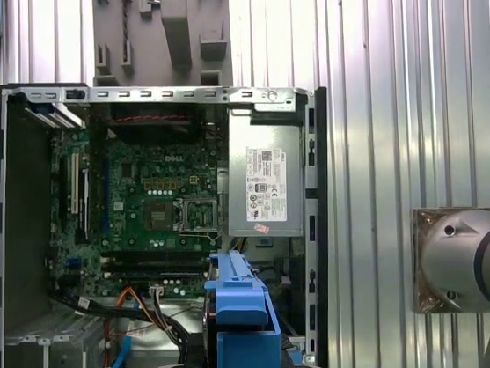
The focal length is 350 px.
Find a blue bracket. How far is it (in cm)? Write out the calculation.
Position in the image: (247, 351)
Edge pixels: (217, 335), (279, 329)
Span in pixels = √((279 − 217)² + (335 − 329)²) = 62 px
True span ≈ 2.2 cm
Distance from the camera = focal length × true span / span in pixels = 350 × 2.2 / 62 = 12.4 cm
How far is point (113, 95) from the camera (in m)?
0.35
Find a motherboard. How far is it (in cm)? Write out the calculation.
Position in the image: (136, 207)
Edge pixels: (52, 208), (221, 209)
Span in pixels = √((221 − 52)² + (209 − 208)²) = 169 px
True span ≈ 24.6 cm
Distance from the camera = focal length × true span / span in pixels = 350 × 24.6 / 169 = 50.9 cm
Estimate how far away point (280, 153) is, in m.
0.37
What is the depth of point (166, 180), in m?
0.51
